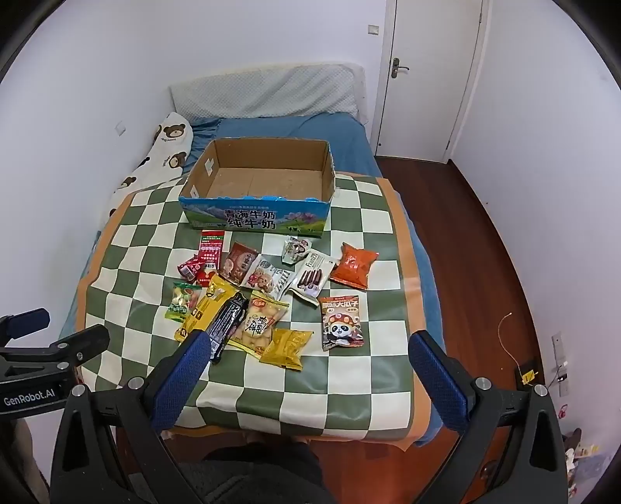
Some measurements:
camera depth of the point at (179, 221) - 56.0 centimetres
the point at (366, 206) ↔ the point at (384, 288) distance - 23.5 centimetres
depth of the point at (322, 166) - 65.3 centimetres
less depth (the point at (366, 206) vs the point at (355, 467)) - the point at (366, 206)
